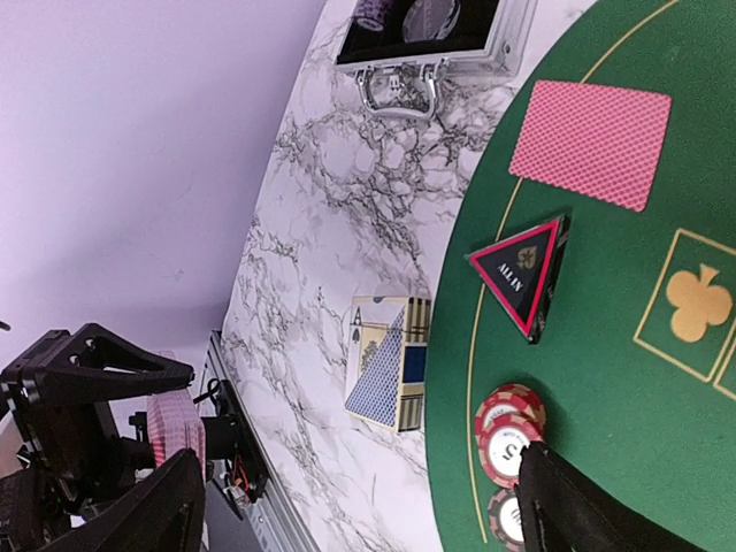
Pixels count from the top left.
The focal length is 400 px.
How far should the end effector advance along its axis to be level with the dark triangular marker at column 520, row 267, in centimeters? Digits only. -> 11.8
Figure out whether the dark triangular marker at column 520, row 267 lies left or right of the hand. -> right
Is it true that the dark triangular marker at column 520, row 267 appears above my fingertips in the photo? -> yes
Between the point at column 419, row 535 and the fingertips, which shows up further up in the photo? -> the fingertips
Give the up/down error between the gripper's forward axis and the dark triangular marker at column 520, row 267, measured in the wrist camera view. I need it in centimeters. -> up by 0.4
